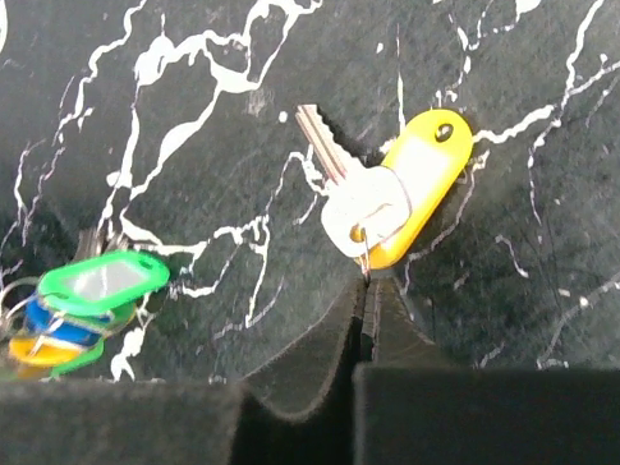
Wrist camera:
- Pixel (x=473, y=270) and pixel (x=50, y=353): which is further from the camera?
A: pixel (x=50, y=353)
B: pixel (x=473, y=270)
- A
- Out of pixel (x=175, y=44) and pixel (x=422, y=87), which is closer in?
A: pixel (x=422, y=87)
B: pixel (x=175, y=44)
- A
- Calculate the distance from pixel (x=487, y=248) to pixel (x=50, y=353).
A: 28.2 centimeters
B: 96.2 centimeters
C: 15.3 centimeters
D: 52.1 centimeters
- C
- Compute the depth of pixel (x=436, y=162) in camera coordinates.
A: 14.7 centimeters
B: 8.2 centimeters
- A
- Can you tell how far pixel (x=526, y=152) is from the camera?
A: 13.9 centimeters
B: 8.9 centimeters
C: 5.7 centimeters
D: 3.6 centimeters
- A
- Kindly provide the distance between pixel (x=526, y=152) and pixel (x=422, y=87).
A: 3.4 centimeters
B: 2.4 centimeters
- A
- Is the gap between the camera and pixel (x=487, y=248) smaller than 30 centimeters?
A: Yes
B: No
- A
- distance from pixel (x=473, y=270) to pixel (x=436, y=162)?
A: 10.3 centimeters
B: 5.8 centimeters
C: 3.3 centimeters
D: 1.8 centimeters
- C
